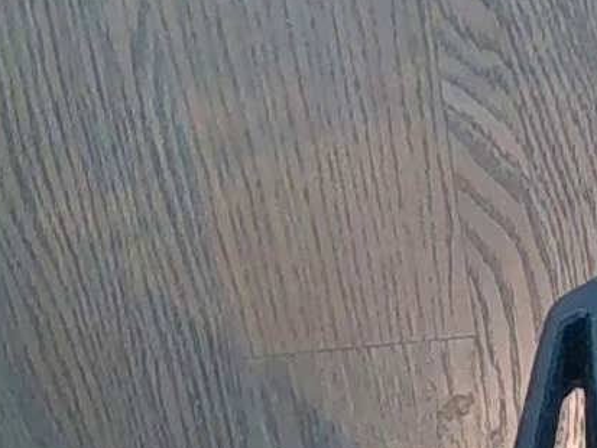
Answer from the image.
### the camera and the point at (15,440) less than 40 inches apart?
yes

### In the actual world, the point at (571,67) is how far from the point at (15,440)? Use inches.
14.3 inches

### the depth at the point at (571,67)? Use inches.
16.6 inches

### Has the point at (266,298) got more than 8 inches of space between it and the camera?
yes

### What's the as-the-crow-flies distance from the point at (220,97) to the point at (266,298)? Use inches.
4.0 inches

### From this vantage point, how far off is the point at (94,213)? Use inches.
19.8 inches

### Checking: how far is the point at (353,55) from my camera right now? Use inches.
17.6 inches

